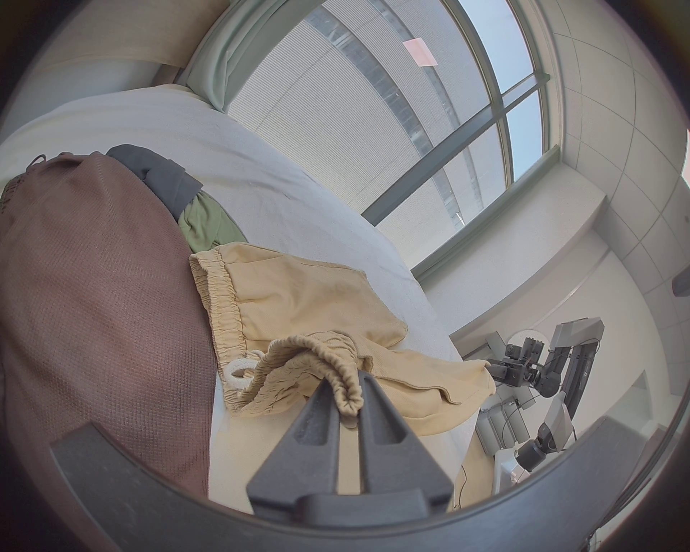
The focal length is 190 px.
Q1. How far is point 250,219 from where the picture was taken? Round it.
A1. That's 12 in.

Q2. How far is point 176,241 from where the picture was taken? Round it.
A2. That's 6 in.

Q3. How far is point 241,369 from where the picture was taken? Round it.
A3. That's 5 in.

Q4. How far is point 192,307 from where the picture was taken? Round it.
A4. That's 5 in.

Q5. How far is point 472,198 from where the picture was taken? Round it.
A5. That's 64 in.

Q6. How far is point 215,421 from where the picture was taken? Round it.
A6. That's 4 in.

